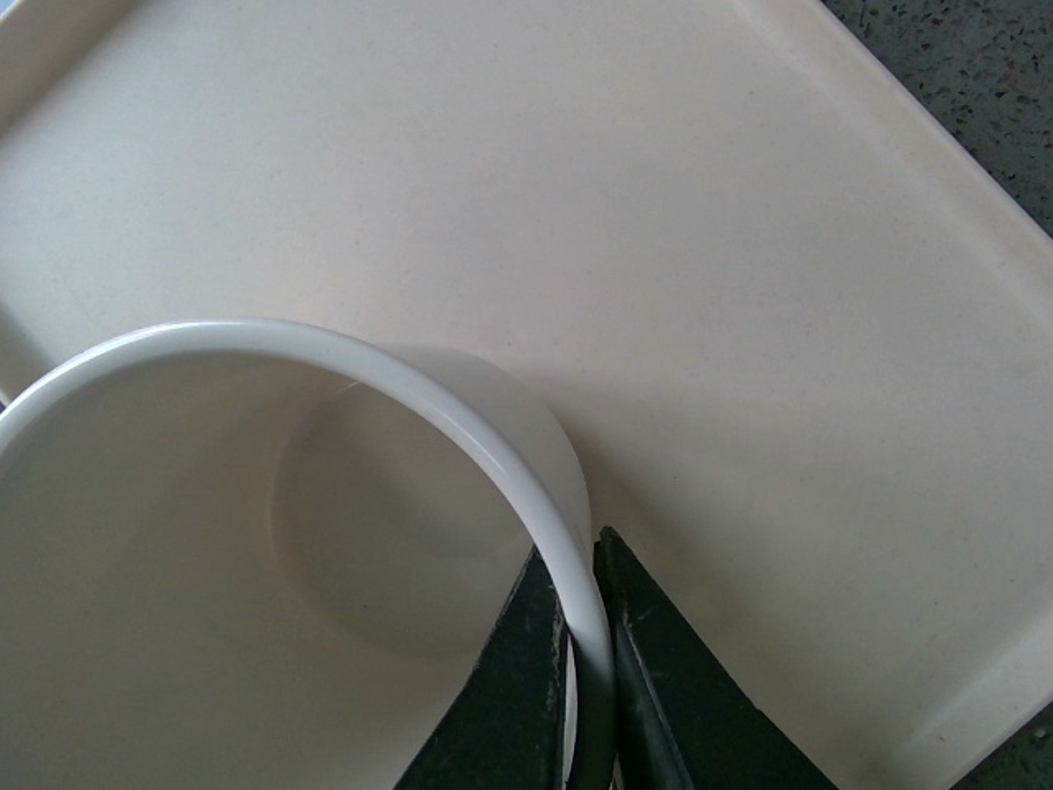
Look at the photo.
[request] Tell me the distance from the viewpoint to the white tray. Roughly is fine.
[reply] Roughly 17 cm
